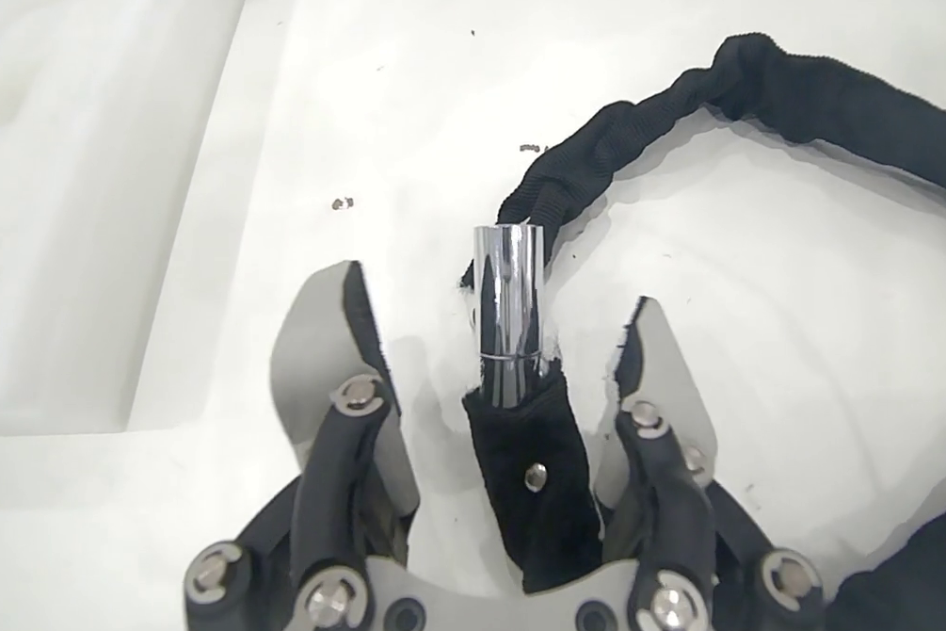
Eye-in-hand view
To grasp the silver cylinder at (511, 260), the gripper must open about 1.7 centimeters.
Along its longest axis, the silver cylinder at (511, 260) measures 4.6 centimeters.
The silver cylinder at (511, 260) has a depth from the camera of 11.3 centimeters.
